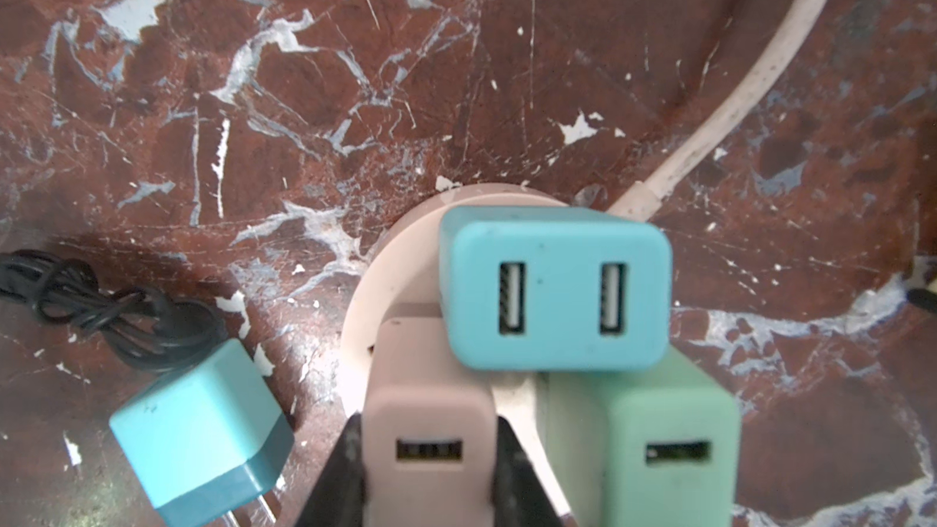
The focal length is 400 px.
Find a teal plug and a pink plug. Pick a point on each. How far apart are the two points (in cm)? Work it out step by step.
Teal plug: at (554, 285), depth ≈ 8.3 cm
Pink plug: at (429, 438), depth ≈ 8.1 cm
Difference in the image plane ≈ 3.9 cm
Depth difference = 8.3 − 8.1 = 0.2 cm
Straight-line distance = √(difference in the image plane² + depth difference²) = √(3.9² + 0.2²) = 3.9 cm
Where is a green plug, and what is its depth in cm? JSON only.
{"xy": [667, 450], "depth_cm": 8.1}
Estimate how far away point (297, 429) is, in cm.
15.5
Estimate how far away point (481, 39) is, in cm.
13.7
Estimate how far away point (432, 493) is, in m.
0.080
